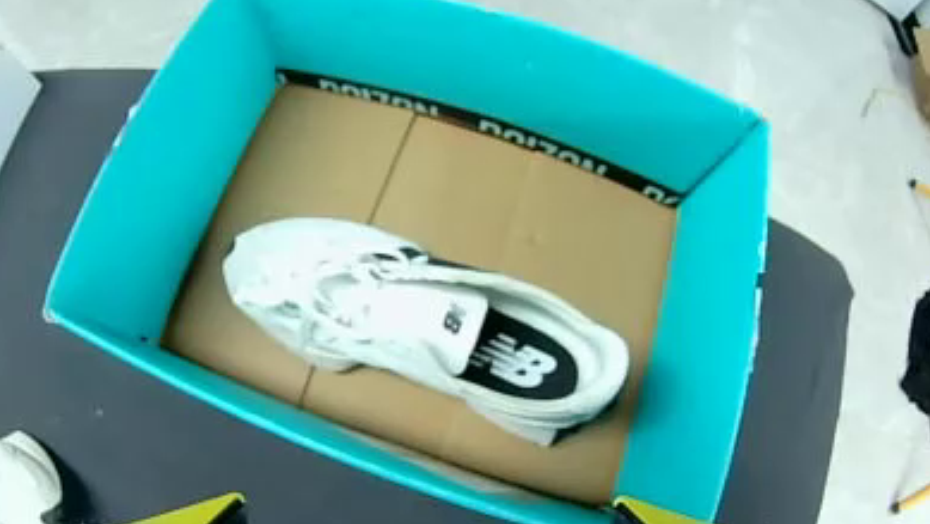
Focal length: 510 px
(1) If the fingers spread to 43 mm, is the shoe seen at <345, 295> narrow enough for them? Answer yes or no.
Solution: no
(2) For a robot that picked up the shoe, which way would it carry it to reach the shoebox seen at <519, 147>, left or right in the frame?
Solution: right
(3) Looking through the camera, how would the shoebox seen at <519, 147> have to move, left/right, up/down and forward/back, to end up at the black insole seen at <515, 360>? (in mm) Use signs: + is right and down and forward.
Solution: -20, 180, -79
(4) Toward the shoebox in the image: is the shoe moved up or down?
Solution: up
